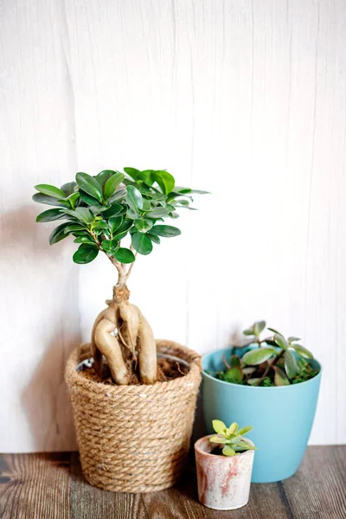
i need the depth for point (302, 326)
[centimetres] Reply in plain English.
Point (302, 326) appears at a camera distance of 101 centimetres.

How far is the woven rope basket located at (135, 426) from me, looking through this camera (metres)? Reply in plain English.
From the lens, the woven rope basket located at (135, 426) is about 0.89 metres away.

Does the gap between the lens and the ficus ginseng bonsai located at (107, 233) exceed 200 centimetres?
Nope

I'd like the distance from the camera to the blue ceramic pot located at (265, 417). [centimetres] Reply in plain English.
The blue ceramic pot located at (265, 417) sits 91 centimetres from the camera.

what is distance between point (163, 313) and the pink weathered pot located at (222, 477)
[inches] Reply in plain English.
Going straight from point (163, 313) to the pink weathered pot located at (222, 477) covers 8 inches.

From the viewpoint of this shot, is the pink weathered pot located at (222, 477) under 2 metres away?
Yep

